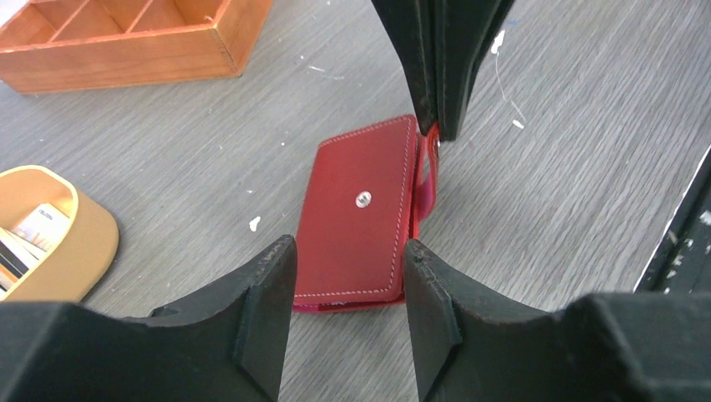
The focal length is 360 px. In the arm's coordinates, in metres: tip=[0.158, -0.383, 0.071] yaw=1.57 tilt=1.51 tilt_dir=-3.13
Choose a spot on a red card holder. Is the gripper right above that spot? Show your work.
Red card holder: at (361, 213)
Where the gripper would land: (356, 265)
Gap right in the picture ≈ 0.003 m
Gap up in the picture ≈ 0.027 m
Picture right, in the arm's axes = (cos(yaw), sin(yaw)) = (cos(1.57), sin(1.57)) = (0.001, 1.000)
Picture up, in the arm's axes = (-sin(yaw), cos(yaw)) = (-1.000, 0.001)
Move = gap right * picture right + gap up * picture up = 0.003 * (0.001, 1.000) + 0.027 * (-1.000, 0.001) = (-0.027, 0.003) m
Target = tip + move = (0.158, -0.383) + (-0.027, 0.003) = (0.131, -0.380) m
Distance to move = sqrt((-0.027)^2 + 0.003^2) = 0.027 m
Lined up (within 0.02 m)? 0.027 >= 0.02, so no
